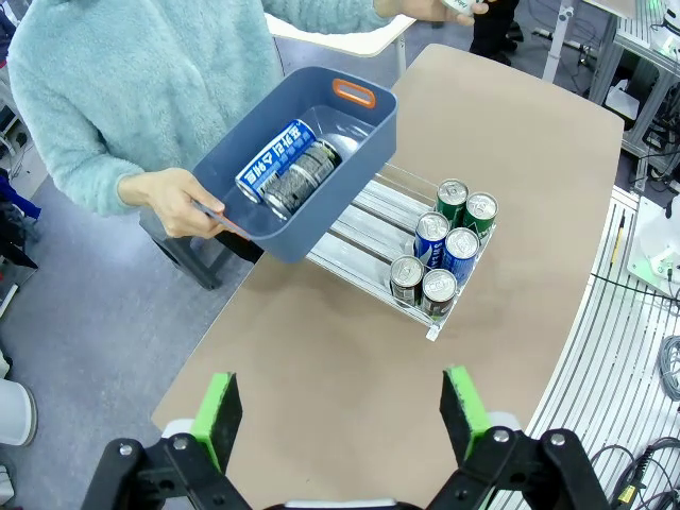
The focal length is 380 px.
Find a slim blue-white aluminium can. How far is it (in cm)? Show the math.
Location: (432, 223)
Endpoints: (415, 236), (444, 242)
Size in pixels = √((444 − 415)² + (242 − 236)²) = 30 px
True size ≈ 4.6 cm
Depth = focal length × true size / size in pixels = 380 × 4.6 / 30 = 58.3 cm
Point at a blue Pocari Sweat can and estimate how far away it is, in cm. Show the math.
Location: (293, 140)
Endpoints: (244, 193), (309, 128)
Size in pixels = √((309 − 244)² + (193 − 128)²) = 92 px
True size ≈ 14.2 cm
Depth = focal length × true size / size in pixels = 380 × 14.2 / 92 = 58.7 cm
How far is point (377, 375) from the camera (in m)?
0.633
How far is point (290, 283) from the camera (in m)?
0.727
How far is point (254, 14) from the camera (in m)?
0.609
